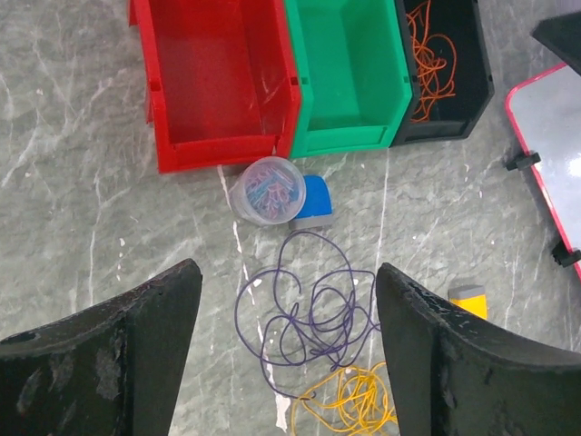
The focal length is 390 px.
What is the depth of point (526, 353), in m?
0.06
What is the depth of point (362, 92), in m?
0.44
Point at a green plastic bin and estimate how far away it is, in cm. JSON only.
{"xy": [345, 31], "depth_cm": 44.6}
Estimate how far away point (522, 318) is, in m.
0.54
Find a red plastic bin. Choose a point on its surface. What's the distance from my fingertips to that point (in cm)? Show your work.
Where the fingertips would meet: pixel (287, 266), depth: about 14.9 cm
Red plastic bin: pixel (220, 64), depth: about 38.6 cm
Ahead = object depth - fingertip depth = 38.6 - 14.9 = 23.7 cm
Right of the fingertips: about -7.6 cm
Down from the fingertips: about -17.2 cm
Straight-line distance = sqrt(ahead^2 + right^2 + down^2) = sqrt(23.7^2 + (-7.6)^2 + (-17.2)^2) = 30.3 cm
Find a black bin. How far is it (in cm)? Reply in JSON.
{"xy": [449, 120], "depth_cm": 48.2}
